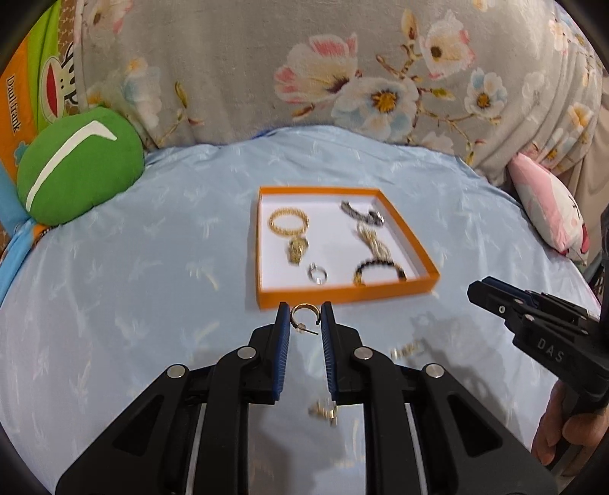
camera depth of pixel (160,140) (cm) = 46.3
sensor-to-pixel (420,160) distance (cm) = 50.9
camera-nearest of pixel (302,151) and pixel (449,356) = pixel (449,356)
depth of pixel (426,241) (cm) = 33.8
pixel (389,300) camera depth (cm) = 24.7
